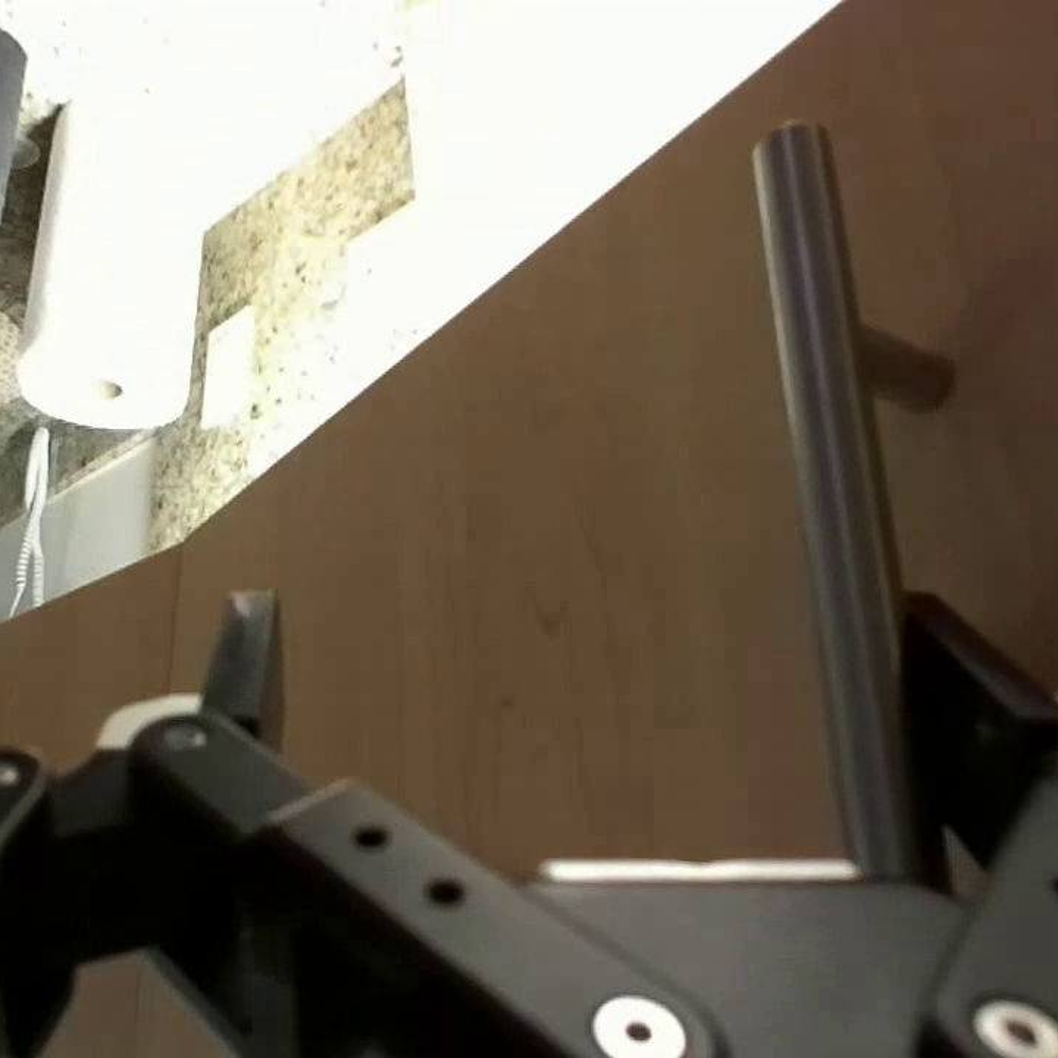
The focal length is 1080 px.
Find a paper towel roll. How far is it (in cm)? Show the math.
Pixel: (108, 343)
Opposite edges: (98, 427), (131, 97)
Size in the image = √((131 - 98)² + (427 - 97)²) = 332 px
True size ≈ 32.1 cm
Depth = focal length × true size / size in the image = 1080 × 32.1 / 332 = 104.4 cm
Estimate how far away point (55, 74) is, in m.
1.021
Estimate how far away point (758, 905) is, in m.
0.093
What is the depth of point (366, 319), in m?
0.955
